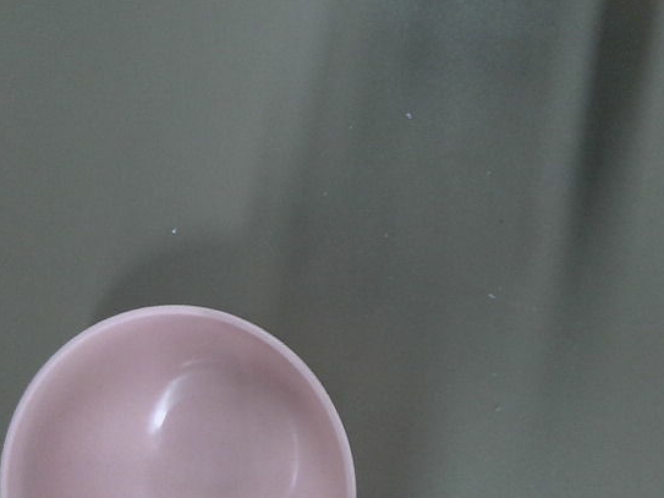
A string stretched from point 206,444 to point 313,304 would measure 82 mm.
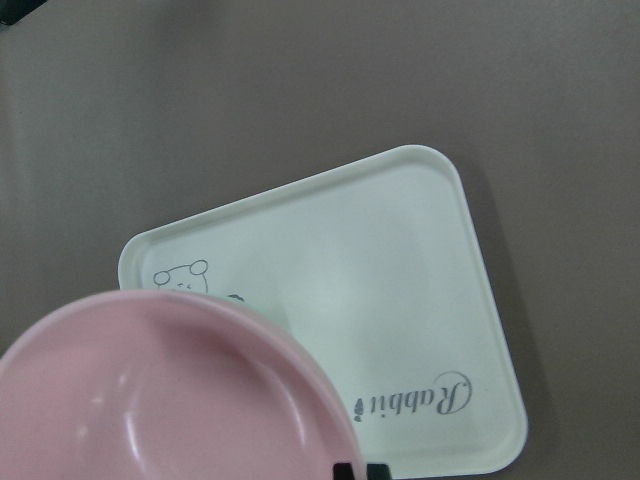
A string stretched from point 206,236 to point 388,40 would measure 214 mm.
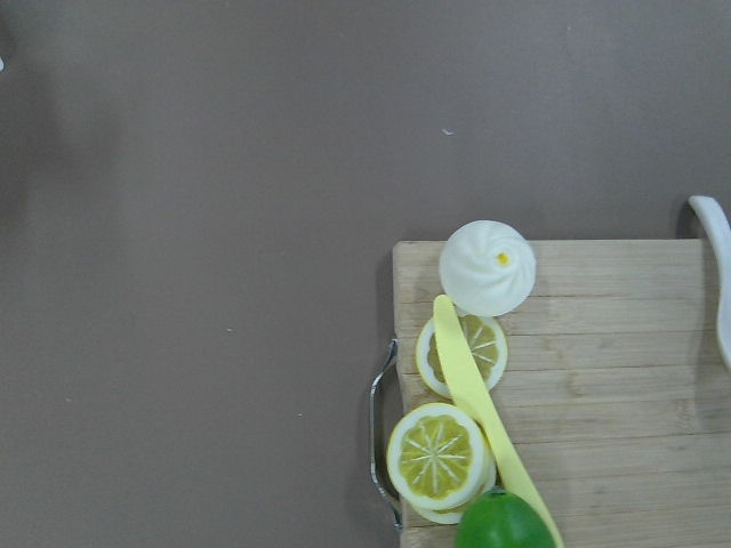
A string stretched from point 303,191 to point 37,354 would measure 193 mm.
